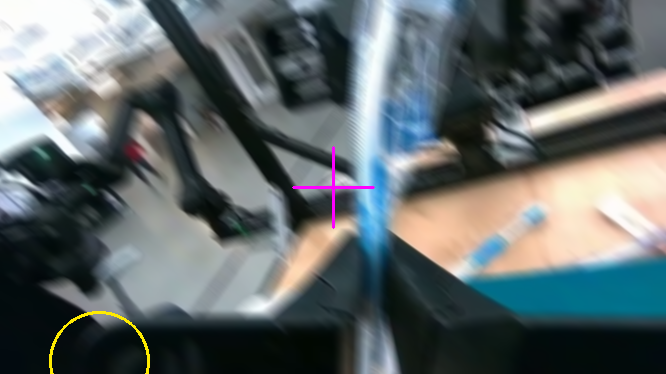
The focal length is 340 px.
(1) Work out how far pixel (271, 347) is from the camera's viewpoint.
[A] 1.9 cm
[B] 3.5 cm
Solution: [B]
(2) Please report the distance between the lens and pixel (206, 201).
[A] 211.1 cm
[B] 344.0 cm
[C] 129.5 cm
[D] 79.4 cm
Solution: [D]
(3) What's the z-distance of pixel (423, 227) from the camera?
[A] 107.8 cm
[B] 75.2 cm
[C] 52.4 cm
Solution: [C]
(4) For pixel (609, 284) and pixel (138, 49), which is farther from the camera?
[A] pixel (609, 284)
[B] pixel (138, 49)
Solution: [B]
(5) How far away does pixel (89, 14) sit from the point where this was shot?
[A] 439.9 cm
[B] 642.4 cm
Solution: [A]
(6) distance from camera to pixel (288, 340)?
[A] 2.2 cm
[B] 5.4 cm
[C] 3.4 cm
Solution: [C]
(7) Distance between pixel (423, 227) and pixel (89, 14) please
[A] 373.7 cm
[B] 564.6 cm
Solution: [B]
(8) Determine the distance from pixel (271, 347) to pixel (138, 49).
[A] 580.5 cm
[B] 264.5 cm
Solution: [A]
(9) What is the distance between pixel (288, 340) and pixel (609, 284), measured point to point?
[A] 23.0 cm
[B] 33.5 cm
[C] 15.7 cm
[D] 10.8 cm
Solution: [B]
